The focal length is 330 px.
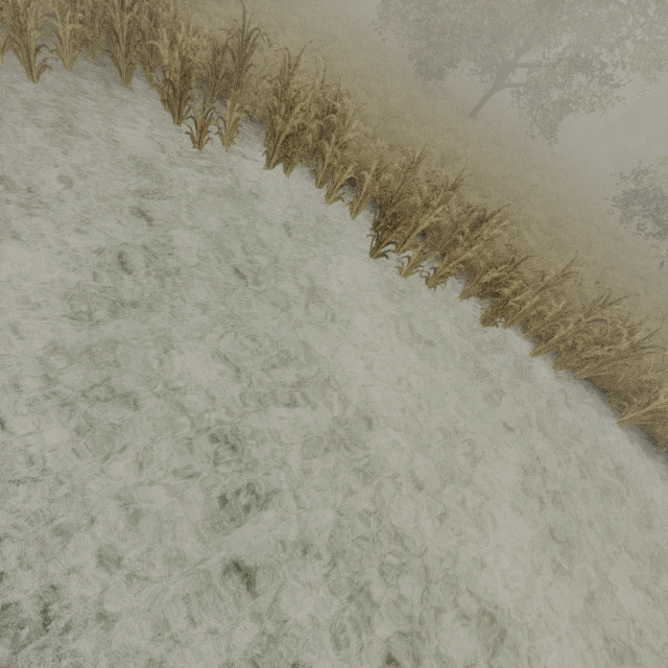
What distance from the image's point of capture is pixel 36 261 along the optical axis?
420cm

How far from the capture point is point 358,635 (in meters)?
3.57

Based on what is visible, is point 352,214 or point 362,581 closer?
point 362,581

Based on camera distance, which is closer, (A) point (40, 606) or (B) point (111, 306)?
(A) point (40, 606)

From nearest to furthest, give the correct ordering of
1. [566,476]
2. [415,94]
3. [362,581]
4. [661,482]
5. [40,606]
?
[40,606] < [362,581] < [566,476] < [661,482] < [415,94]

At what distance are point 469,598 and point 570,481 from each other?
344 cm

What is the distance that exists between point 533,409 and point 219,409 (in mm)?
6414

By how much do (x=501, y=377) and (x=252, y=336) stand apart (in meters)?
5.40

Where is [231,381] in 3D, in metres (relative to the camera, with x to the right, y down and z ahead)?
(-1.39, 0.64, 4.53)

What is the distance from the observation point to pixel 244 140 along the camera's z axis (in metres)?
8.08

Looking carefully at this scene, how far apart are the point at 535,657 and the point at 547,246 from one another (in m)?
12.9

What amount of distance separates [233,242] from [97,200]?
207cm

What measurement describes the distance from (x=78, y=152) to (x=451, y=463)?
7.98 m

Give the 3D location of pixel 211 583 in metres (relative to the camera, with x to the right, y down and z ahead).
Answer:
(-1.19, 2.43, 3.24)

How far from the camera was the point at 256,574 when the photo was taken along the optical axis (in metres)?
3.46

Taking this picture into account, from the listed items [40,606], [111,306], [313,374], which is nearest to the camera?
[40,606]

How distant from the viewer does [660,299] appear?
49.6ft

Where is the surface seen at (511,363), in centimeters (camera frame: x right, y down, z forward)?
(408, 68, 765)

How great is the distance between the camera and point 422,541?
4.48 metres

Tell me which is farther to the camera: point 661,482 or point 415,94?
point 415,94

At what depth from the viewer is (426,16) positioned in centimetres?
1845

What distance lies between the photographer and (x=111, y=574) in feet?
9.71

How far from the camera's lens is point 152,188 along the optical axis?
19.2ft
